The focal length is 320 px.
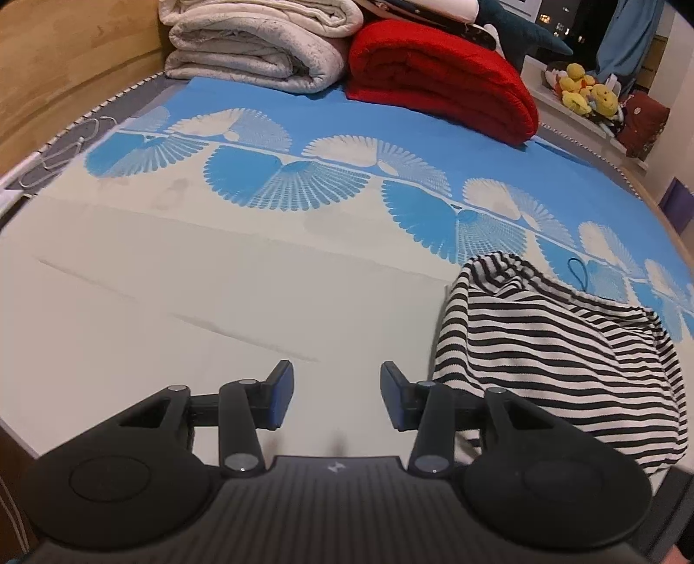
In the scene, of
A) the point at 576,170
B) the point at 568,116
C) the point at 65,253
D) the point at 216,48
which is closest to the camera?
the point at 65,253

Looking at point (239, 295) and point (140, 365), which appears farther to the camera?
point (239, 295)

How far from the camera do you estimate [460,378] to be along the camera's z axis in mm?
273

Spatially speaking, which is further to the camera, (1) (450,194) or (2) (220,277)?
(1) (450,194)

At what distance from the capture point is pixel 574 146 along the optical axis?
1.03 meters

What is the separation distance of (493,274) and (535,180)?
53.3 centimetres

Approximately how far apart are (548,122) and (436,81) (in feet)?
2.67

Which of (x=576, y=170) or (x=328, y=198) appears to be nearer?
(x=328, y=198)

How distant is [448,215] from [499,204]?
0.15 m

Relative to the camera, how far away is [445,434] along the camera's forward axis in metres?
0.07

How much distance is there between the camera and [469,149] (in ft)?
2.31

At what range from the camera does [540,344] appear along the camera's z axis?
0.967 ft

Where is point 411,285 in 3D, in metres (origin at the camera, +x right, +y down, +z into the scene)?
(0.090, -0.003, 0.389)

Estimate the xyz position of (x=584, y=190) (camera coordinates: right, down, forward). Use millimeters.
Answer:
(763, -300, 746)

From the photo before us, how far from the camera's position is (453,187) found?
561 millimetres

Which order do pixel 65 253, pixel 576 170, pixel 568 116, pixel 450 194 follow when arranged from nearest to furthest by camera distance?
pixel 65 253 → pixel 450 194 → pixel 576 170 → pixel 568 116

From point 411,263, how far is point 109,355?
0.38 meters

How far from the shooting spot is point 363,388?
11.70 inches

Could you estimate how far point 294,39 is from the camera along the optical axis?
0.64m

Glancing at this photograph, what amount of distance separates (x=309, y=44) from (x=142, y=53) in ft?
1.77

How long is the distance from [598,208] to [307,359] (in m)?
0.94

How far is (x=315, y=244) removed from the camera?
406mm

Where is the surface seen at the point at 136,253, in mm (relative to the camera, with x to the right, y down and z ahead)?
(-258, -44, 350)
